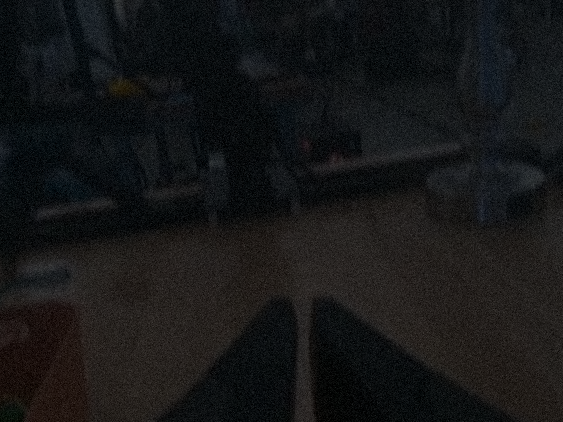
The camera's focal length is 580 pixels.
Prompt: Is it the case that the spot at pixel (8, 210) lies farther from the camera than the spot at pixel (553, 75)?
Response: no

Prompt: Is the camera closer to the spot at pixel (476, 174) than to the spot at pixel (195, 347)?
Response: no

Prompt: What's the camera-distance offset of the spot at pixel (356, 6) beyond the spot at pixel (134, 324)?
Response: roughly 343.8 cm

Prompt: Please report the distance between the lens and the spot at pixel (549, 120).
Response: roughly 342.0 cm

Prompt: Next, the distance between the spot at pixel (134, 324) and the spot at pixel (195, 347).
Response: roughly 8.2 cm

